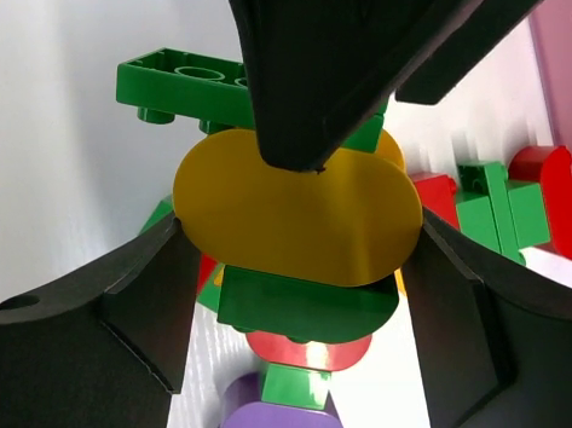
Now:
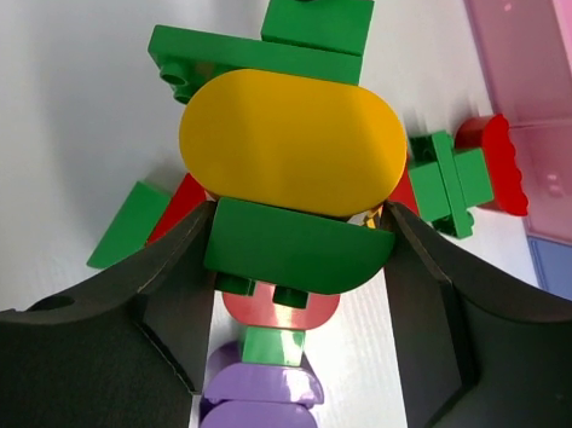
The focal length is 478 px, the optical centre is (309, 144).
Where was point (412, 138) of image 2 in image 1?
[461, 166]
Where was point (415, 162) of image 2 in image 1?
[463, 194]
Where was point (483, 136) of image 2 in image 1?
[542, 169]
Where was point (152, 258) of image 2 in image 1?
on the gripper
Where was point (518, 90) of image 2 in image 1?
out of view
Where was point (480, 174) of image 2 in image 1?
[536, 212]
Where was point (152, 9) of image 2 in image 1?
[190, 14]
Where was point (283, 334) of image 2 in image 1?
[308, 374]
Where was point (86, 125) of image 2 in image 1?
[114, 134]
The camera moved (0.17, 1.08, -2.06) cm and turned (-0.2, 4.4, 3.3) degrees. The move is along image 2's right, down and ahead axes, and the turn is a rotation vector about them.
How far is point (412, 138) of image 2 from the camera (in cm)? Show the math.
Match in image 1: (461, 166)
Lens distortion: small
With the camera's turn undone = (461, 166) rotated by (0.2, -4.4, -3.3) degrees = (422, 156)
Parallax in y = 156 - 138 = 18 px
Pixels from centre = 156 - 144 = 12 px
Depth = (focal length * move down - pixels from centre * move ahead) / parallax = (478 * 1.08 - 12 * (-2.06)) / 18 = (516.24 - (-24.72)) / 18 = 540.96 / 18 = 30.1 cm
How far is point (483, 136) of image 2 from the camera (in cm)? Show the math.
Match in image 1: (542, 169)
Lens distortion: small
With the camera's turn undone = (542, 169) rotated by (0.2, -4.4, -3.3) degrees = (499, 155)
Parallax in y = 155 - 136 = 19 px
Pixels from centre = 155 - 144 = 11 px
Depth = (focal length * move down - pixels from centre * move ahead) / parallax = (478 * 1.08 - 11 * (-2.06)) / 19 = (516.24 - (-22.66)) / 19 = 538.9 / 19 = 28.4 cm
